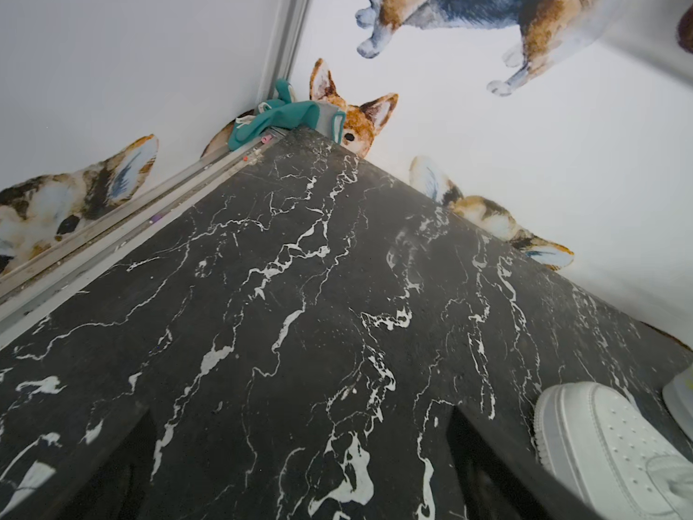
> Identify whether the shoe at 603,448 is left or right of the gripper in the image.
Right for the shoe at 603,448.
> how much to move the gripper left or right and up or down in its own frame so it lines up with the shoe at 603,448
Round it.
It's 24 centimeters right and 16 centimeters down.
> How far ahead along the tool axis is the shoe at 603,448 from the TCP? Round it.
It's 9 centimeters.
